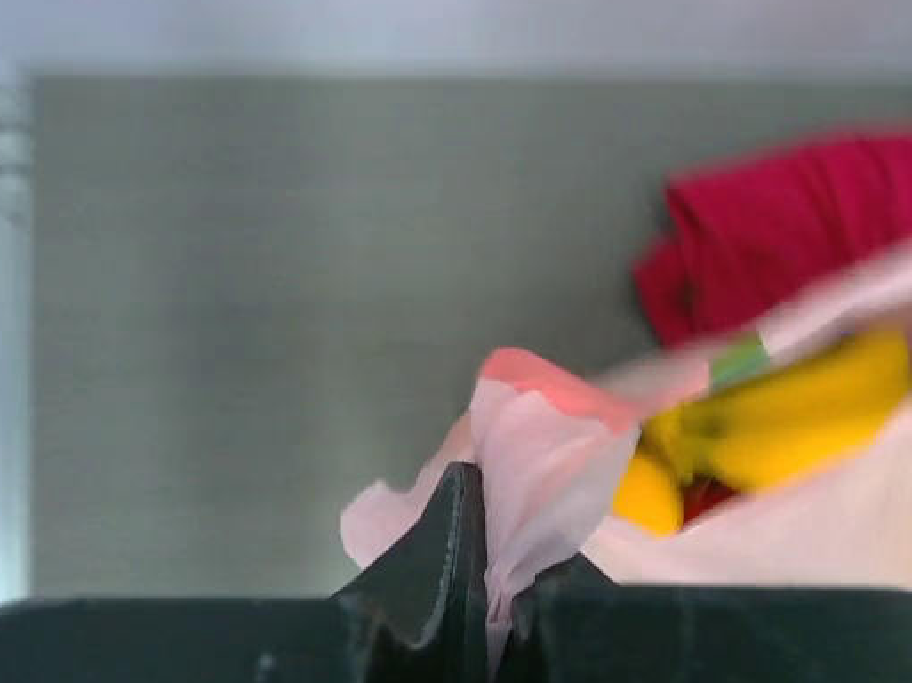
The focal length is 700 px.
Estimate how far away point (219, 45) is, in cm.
44.5
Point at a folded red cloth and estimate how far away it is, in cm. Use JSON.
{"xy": [802, 223], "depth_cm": 46.6}
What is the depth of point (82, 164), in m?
0.433
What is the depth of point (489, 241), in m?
0.462
